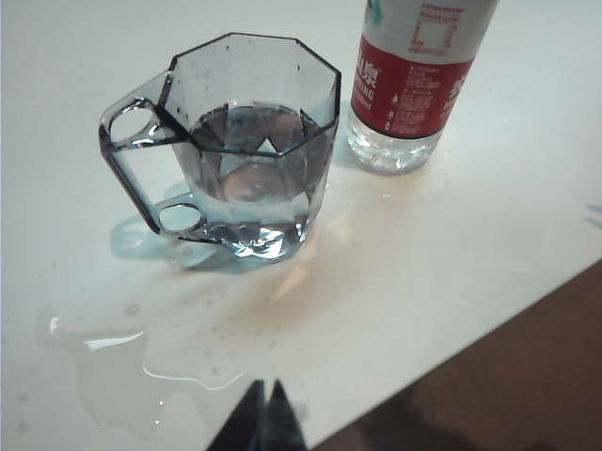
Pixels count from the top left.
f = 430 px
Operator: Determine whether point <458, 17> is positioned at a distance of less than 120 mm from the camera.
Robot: No.
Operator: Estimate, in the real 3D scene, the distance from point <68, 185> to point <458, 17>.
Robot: Roughly 24.9 cm.
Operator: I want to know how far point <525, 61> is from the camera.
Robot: Roughly 37.7 cm.
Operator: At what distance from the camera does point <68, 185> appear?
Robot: Roughly 27.8 cm.
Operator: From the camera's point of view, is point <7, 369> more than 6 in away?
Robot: Yes.
